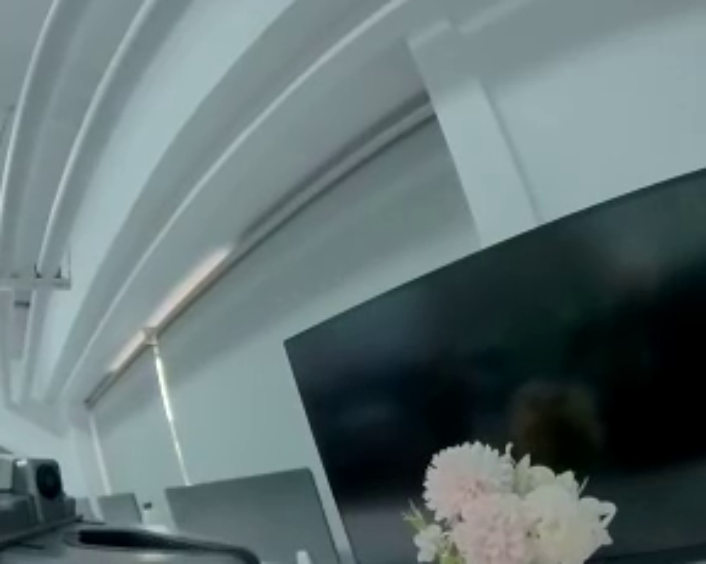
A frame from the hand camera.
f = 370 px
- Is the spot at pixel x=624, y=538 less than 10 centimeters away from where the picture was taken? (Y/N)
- N.
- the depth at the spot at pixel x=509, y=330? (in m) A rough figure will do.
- Approximately 0.33 meters.
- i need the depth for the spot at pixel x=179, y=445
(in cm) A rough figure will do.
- Approximately 154 centimeters.
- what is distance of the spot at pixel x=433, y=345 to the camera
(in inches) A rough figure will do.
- Approximately 15 inches.
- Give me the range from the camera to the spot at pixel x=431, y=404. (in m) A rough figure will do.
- Approximately 0.37 meters.
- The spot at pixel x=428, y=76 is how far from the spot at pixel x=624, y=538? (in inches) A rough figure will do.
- Approximately 31 inches.
